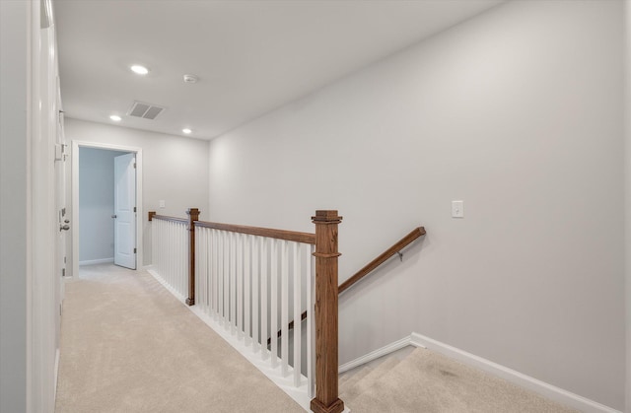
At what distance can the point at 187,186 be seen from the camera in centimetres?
518

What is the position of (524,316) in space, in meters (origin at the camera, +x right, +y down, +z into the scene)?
(1.24, 0.65, 1.73)

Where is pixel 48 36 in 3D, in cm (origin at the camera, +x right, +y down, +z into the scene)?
(-118, -75, 129)

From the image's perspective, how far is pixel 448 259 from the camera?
205 centimetres

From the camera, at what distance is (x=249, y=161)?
14.1 ft

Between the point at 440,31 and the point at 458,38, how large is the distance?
165 millimetres

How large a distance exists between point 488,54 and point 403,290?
1.74 metres

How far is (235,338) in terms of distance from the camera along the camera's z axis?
218 centimetres

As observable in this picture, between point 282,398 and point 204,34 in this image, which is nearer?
point 282,398

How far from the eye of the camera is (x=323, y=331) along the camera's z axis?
1.43m

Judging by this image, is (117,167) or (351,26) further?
(117,167)

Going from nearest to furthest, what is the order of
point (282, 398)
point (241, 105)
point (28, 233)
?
point (28, 233) < point (282, 398) < point (241, 105)

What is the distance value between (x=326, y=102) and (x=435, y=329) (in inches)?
90.9

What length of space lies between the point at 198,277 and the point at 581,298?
9.33 feet

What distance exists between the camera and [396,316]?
235 cm

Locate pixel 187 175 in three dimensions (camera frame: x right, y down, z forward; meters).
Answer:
(-2.27, -0.54, 5.18)

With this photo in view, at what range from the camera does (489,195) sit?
1.86 m

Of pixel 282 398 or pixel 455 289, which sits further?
pixel 455 289

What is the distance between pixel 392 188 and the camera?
2.40m

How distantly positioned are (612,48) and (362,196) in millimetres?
1742

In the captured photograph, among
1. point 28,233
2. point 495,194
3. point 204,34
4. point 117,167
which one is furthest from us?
point 117,167

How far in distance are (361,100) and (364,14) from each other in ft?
2.64

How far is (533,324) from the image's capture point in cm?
169
